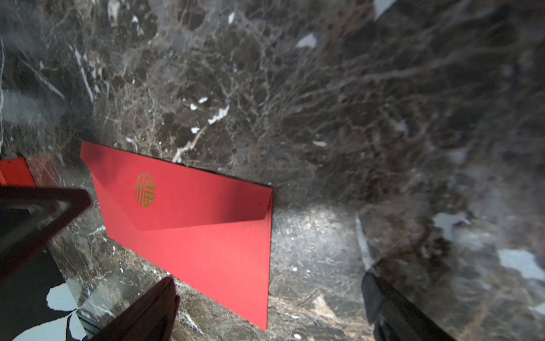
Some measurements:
Between the spot at (68, 128) and the spot at (222, 207), the one closer to the camera is the spot at (222, 207).
Between the spot at (257, 206) and the spot at (417, 199), the one closer to the camera is the spot at (417, 199).
Between the spot at (223, 65) and the spot at (475, 46), the one closer to the camera is the spot at (475, 46).
The distance of the spot at (257, 206) from the spot at (68, 128) is about 9.3 in.
The spot at (468, 267) lies at roughly 3.0 in from the camera.
The vector from the spot at (223, 65) to the spot at (475, 46) has a length of 3.9 in.
